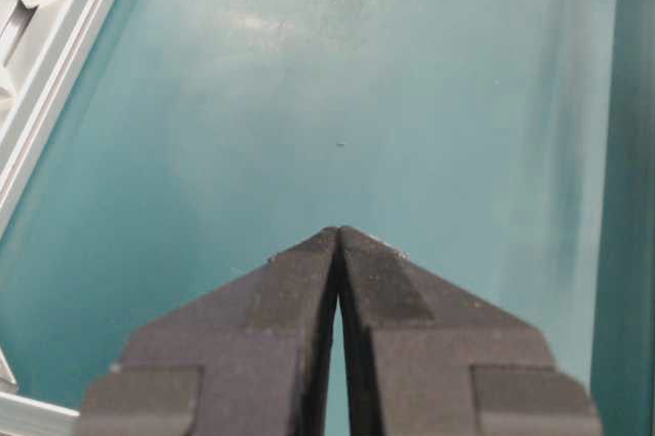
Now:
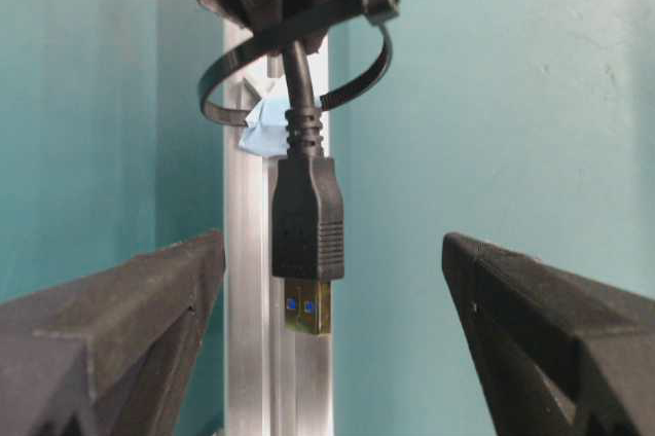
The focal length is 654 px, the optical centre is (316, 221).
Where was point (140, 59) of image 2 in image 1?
[593, 157]
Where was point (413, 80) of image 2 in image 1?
out of view
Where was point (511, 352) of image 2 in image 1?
on the gripper
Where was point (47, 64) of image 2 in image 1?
[524, 146]
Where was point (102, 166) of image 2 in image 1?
[559, 226]
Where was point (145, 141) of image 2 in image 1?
[593, 216]
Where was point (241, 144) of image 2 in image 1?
out of view
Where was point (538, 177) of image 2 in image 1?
out of view
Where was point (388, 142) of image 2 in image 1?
out of view
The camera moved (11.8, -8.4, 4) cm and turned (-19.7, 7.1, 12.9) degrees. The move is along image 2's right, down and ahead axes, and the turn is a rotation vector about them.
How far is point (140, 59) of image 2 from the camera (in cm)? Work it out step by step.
In image 1: (593, 157)
Lens distortion: small
With the camera's turn undone = (593, 157) rotated by (19.7, -7.1, -12.9) degrees = (478, -136)
Shift in x = 478 - 140 = 338 px
Pixels from centre = 478 - 316 = 162 px
Depth = (focal length * move right - pixels from centre * move ahead) / shift = (654 * 11.8 - 162 * 4) / 338 = (7717.2 - 648) / 338 = 7069.2 / 338 = 20.9 cm
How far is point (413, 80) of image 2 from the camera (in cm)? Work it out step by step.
In image 1: out of view, so can't triangulate
Estimated depth ~ 22.1 cm
